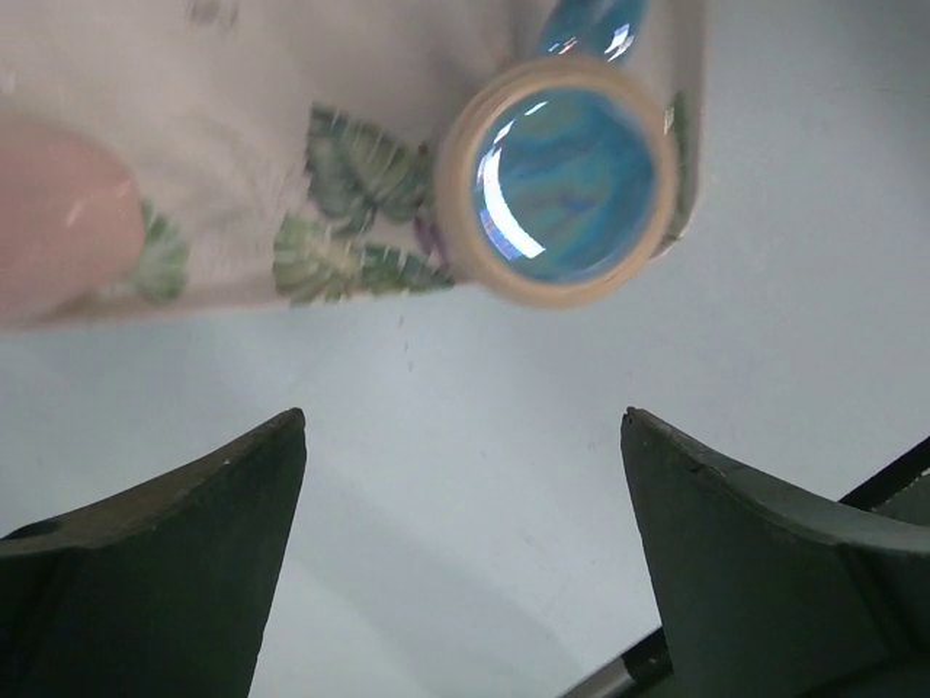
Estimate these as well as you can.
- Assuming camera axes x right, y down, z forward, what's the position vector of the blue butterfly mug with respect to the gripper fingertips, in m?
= (0.031, -0.080, 0.041)
